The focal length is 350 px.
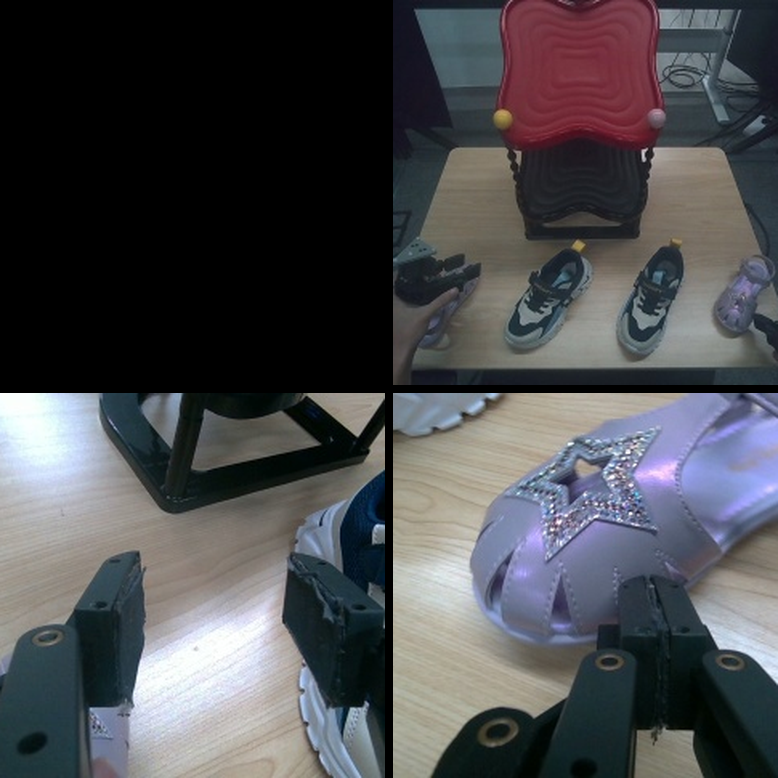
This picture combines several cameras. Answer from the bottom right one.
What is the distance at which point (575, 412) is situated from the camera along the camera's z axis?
0.619 feet

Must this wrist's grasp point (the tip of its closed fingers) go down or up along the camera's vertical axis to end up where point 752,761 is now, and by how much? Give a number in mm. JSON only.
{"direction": "down", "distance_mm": 19}

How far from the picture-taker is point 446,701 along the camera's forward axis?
13.0cm

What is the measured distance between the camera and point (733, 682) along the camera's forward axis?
0.06 m

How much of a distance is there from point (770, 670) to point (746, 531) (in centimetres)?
5.2

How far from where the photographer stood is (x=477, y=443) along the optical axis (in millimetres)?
185

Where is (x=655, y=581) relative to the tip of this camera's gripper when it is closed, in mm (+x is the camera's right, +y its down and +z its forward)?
(0, -7, -16)

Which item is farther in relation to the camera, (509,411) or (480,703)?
(509,411)

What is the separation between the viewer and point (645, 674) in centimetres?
7.5

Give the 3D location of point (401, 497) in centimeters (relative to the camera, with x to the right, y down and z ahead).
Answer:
(-8.7, -4.2, 17.4)

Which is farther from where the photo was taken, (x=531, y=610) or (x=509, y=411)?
(x=509, y=411)

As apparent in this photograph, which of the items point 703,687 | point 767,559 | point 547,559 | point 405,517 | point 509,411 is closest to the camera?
point 703,687

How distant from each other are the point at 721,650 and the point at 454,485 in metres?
0.15

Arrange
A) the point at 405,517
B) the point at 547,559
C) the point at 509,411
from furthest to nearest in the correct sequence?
the point at 509,411 > the point at 405,517 > the point at 547,559

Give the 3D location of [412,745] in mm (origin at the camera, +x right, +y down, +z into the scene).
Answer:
(-59, 55, 125)

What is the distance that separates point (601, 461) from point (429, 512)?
0.309 ft

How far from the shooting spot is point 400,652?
0.460 feet

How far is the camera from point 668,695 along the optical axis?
0.07 metres

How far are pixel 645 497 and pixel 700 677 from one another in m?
0.07

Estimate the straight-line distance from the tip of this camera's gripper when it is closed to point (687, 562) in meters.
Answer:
0.02

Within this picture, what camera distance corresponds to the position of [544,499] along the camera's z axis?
0.12 metres

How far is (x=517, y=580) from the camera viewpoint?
11.3 cm

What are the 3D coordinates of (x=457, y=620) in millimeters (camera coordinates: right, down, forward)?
(-50, 14, 143)

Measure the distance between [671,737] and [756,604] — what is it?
60 millimetres

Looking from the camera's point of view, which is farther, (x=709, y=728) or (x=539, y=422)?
(x=539, y=422)

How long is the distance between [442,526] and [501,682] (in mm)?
78

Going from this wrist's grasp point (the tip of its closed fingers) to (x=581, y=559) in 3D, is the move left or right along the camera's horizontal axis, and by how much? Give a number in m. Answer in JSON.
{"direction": "left", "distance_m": 0.020}
